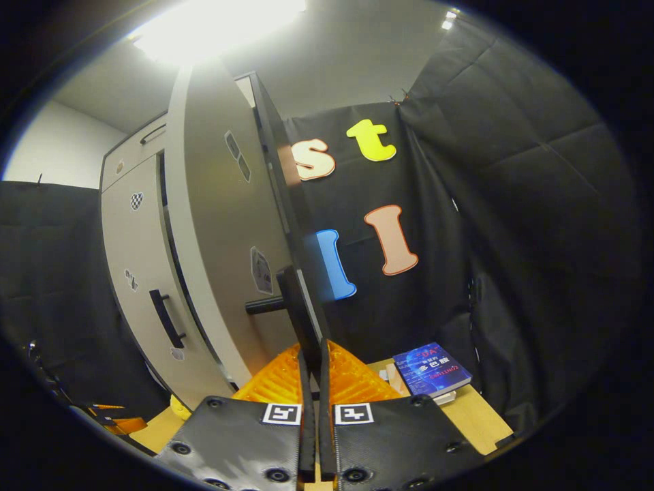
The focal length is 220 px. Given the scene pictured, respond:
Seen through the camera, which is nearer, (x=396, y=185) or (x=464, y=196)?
(x=464, y=196)

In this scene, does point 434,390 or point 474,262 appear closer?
point 434,390

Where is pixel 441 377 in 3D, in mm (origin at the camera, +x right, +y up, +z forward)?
(315, -395, 427)

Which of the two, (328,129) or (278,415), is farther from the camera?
(328,129)

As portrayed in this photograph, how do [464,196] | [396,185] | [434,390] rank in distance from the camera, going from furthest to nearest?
[396,185] → [464,196] → [434,390]

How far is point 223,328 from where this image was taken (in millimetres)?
106

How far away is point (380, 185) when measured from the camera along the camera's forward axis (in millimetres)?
923

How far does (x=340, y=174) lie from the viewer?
0.924 metres

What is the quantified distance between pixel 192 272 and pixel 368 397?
0.379ft

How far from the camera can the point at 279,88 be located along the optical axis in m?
1.018

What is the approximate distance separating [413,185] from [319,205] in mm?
453

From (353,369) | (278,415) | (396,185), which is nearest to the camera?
(278,415)

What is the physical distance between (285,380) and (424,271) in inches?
36.21

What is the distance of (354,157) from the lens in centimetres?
94.0

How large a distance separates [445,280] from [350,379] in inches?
37.35

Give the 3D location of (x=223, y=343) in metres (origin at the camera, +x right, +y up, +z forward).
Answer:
(-0.060, -0.065, 0.106)

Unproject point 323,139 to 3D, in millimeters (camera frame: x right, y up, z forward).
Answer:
(-9, 588, 958)

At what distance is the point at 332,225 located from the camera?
0.890m

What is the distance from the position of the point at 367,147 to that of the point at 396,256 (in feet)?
1.950

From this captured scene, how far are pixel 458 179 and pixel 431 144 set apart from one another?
0.241 meters

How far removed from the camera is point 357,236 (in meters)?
0.893

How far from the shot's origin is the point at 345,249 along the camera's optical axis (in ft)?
2.895

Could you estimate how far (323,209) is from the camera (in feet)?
2.943
